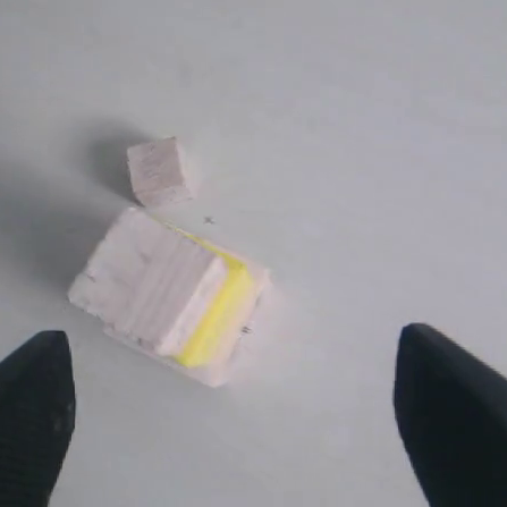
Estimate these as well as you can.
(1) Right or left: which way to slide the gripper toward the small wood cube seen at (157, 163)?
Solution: left
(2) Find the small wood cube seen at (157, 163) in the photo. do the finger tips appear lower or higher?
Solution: lower
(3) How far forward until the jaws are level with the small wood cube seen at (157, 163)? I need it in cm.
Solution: 30.6
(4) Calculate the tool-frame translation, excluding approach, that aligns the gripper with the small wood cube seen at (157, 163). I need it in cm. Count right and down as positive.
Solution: (-5.1, 4.0)
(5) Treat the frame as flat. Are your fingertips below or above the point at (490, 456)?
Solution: above
